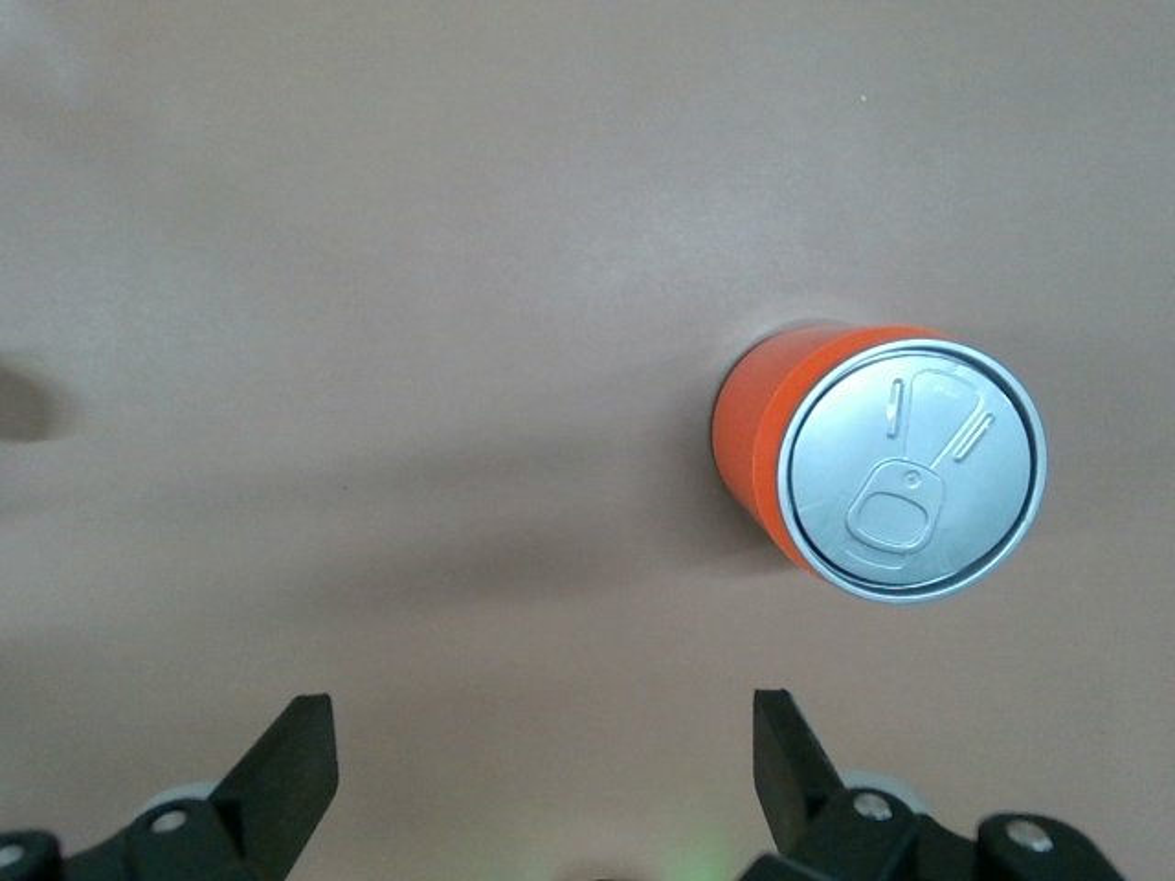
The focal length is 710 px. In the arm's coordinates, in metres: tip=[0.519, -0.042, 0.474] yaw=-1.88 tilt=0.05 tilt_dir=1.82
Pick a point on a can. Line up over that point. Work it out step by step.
Can: pixel (884, 448)
Spot straight below the gripper: (598, 432)
Offset right in the image ≈ 0.182 m
Offset up in the image ≈ 0.014 m (as if seen from straight overhead; perspective puts the point's pixel below the landing spot)
Image right, in the arm's axes = (cos(yaw), sin(yaw)) = (cos(-1.88), sin(-1.88)) = (-0.304, -0.953)
Image up, in the arm's axes = (-sin(yaw), cos(yaw)) = (0.953, -0.304)
Move = offset right × image right + offset up × image up = 0.182 × (-0.304, -0.953) + 0.014 × (0.953, -0.304) = (-0.042, -0.178) m
New position = tip + move = (0.519, -0.042) + (-0.042, -0.178) = (0.477, -0.220) m
Distance to move = √((-0.042)² + (-0.178)²) = 0.183 m
Lined up already (within 0.02 m)? 0.183 ≥ 0.02, so no
